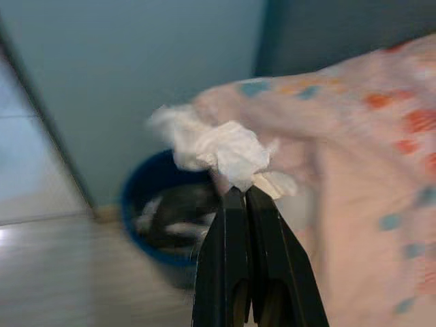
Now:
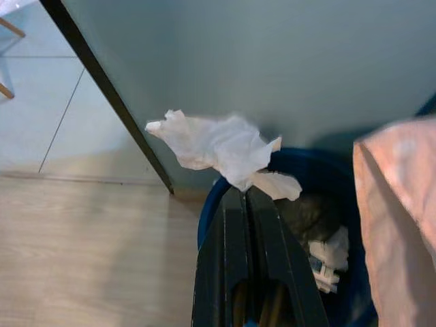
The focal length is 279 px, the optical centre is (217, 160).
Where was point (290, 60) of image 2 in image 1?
[152, 76]
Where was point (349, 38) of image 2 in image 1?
[179, 60]
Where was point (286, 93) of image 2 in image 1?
[157, 100]
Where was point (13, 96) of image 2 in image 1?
out of view
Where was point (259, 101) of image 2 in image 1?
[141, 109]
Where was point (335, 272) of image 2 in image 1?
hidden
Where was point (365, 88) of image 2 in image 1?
[202, 91]
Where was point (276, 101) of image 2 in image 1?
[152, 107]
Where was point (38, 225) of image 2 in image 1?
out of view
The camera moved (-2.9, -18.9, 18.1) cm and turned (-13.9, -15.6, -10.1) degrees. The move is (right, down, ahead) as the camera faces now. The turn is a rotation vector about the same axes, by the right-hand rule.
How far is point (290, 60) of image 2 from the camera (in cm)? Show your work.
In image 1: (152, 76)
Lens distortion: small
With the camera's turn undone = (152, 76) rotated by (13.9, 15.6, 10.1) degrees = (250, -7)
Disparity in y = -7 - 60 = -67 px
Pixels from centre = -7 - 160 = -167 px
Depth = (focal length * move down - pixels from centre * move ahead) / disparity = (279 * (-18.9) - (-167) * 18.1) / (-67) = (-5273.1 - (-3022.7)) / (-67) = -2250.4 / (-67) = 33.6 cm
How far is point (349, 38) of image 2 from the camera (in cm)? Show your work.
In image 1: (179, 60)
Lens distortion: small
With the camera's turn undone = (179, 60) rotated by (13.9, 15.6, 10.1) degrees = (283, -26)
Disparity in x = 283 - 349 = -66 px
Pixels from centre = 283 - 217 = 66 px
Depth = (focal length * move right - pixels from centre * move ahead) / disparity = (279 * (-2.9) - 66 * 18.1) / (-66) = (-809.1 - 1194.6) / (-66) = -2003.7 / (-66) = 30.4 cm
